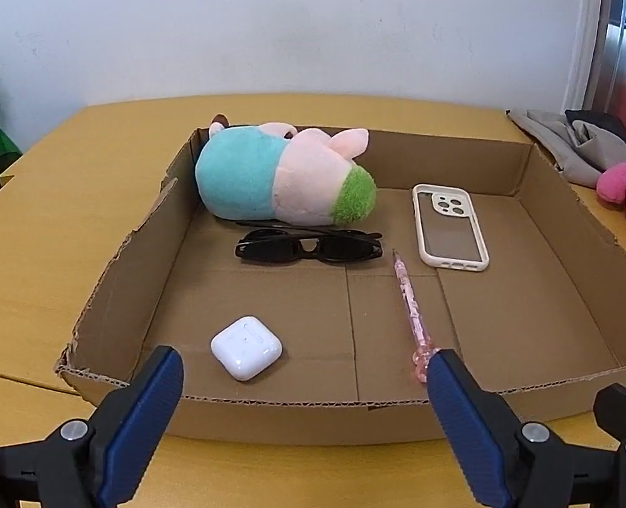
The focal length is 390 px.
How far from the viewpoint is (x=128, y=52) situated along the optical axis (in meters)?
0.78

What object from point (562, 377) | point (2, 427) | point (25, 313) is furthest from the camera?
point (25, 313)

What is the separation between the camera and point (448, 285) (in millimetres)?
357

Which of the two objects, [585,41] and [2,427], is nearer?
[2,427]

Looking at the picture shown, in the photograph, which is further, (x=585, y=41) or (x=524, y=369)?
(x=585, y=41)

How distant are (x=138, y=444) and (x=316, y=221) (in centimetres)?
32.4

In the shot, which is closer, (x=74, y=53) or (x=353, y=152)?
(x=353, y=152)

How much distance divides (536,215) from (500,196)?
0.07 m

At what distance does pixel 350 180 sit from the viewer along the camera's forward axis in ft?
1.20

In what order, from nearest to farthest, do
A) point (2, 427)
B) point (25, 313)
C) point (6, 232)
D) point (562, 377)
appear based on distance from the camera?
point (2, 427)
point (562, 377)
point (25, 313)
point (6, 232)

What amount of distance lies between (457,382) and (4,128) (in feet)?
4.29

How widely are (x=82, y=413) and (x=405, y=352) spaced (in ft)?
0.84

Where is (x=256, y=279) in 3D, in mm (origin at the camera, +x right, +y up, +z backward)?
(-52, -24, -354)

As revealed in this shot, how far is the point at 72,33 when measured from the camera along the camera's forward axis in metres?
0.72

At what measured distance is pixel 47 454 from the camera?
0.06 metres

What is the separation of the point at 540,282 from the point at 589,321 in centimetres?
7.1

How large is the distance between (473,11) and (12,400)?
41.93 inches

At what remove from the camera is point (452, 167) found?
18.67 inches

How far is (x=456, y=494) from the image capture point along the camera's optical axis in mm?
209

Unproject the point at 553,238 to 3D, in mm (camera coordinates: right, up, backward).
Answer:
(292, 18, -406)

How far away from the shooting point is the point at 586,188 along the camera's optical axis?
564mm

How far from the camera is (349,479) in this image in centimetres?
22.1

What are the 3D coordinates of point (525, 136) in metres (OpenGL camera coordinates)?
(0.465, 0.253, -0.729)
